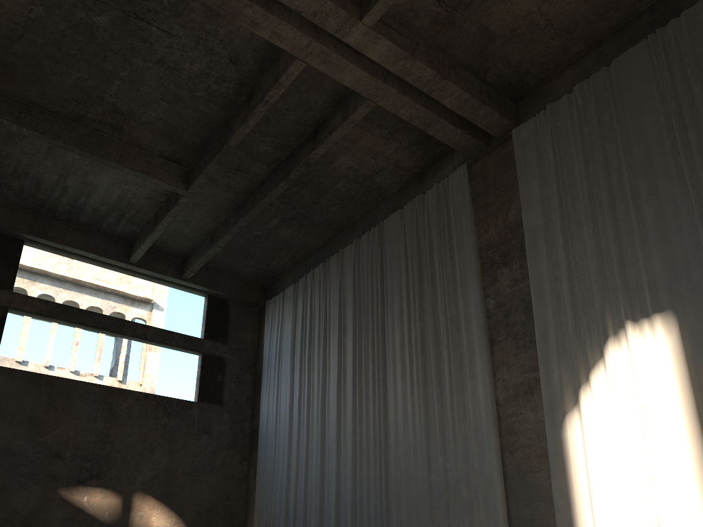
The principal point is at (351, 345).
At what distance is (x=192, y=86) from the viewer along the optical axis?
35.0 ft

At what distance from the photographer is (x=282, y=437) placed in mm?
14733

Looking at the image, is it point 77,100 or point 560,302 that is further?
point 77,100

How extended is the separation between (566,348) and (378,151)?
5848 millimetres

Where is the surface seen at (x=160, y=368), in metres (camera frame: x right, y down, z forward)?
(-13.30, 1.61, 41.98)

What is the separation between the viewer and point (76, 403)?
45.7 ft

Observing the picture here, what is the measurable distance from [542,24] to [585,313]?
15.4ft

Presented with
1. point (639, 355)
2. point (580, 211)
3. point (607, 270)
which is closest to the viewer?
point (639, 355)

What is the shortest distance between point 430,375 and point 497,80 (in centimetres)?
531

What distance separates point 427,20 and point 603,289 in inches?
196

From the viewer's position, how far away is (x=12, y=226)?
13.9 metres

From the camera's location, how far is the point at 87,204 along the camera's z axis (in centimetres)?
1399

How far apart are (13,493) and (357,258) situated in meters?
8.91

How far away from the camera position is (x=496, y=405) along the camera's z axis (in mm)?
9812

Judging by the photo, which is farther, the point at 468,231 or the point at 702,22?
the point at 468,231

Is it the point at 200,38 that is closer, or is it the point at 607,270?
the point at 607,270

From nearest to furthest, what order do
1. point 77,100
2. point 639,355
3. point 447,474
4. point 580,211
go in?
point 639,355 < point 580,211 < point 447,474 < point 77,100

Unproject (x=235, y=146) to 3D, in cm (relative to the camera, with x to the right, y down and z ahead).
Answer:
(-217, -373, 1132)

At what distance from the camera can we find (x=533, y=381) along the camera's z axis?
9325 millimetres

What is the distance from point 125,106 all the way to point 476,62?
6.35m

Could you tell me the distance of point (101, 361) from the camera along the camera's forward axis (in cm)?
4018

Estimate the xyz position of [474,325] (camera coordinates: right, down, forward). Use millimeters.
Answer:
(2122, -335, 10389)

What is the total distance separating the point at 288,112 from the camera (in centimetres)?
1126
